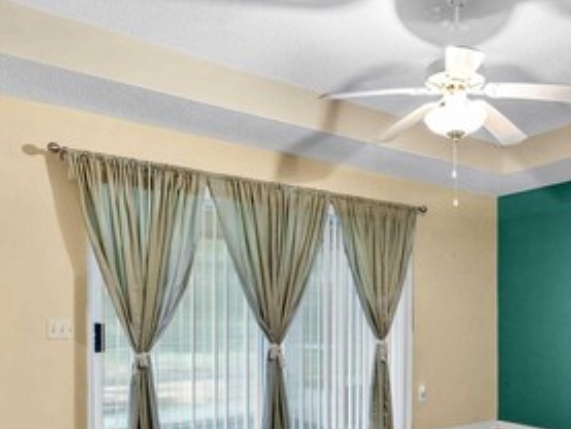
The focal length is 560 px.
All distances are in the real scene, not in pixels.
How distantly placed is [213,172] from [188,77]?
827 mm

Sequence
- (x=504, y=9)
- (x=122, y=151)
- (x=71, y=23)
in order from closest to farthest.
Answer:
(x=504, y=9), (x=71, y=23), (x=122, y=151)

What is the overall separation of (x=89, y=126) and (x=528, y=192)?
403 cm

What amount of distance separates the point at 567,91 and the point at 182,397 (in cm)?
320

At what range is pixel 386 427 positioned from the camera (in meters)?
4.69

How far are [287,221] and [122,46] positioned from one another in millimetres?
1658

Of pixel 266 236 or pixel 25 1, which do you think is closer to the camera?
pixel 25 1

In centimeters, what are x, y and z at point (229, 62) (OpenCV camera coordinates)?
(-30, -93, 385)

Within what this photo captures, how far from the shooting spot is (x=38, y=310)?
12.6ft

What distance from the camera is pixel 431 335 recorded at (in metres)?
5.27

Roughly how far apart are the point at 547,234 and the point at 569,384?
1.52 meters

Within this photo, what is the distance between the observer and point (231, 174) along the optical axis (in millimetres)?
4503

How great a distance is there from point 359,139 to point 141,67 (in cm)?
153

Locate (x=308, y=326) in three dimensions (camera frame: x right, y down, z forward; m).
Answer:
(0.21, 0.97, 4.70)

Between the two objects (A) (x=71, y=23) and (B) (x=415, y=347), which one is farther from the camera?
(B) (x=415, y=347)

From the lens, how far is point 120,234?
3.97 m

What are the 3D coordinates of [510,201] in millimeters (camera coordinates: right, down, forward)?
(2445, -154, 5746)

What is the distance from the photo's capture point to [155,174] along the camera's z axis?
417 cm

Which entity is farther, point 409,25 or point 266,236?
point 266,236

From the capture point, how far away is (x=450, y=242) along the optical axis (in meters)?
5.53

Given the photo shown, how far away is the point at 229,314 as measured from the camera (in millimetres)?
4367

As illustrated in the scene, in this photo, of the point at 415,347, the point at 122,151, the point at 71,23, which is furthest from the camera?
the point at 415,347

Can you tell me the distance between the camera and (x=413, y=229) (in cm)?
521
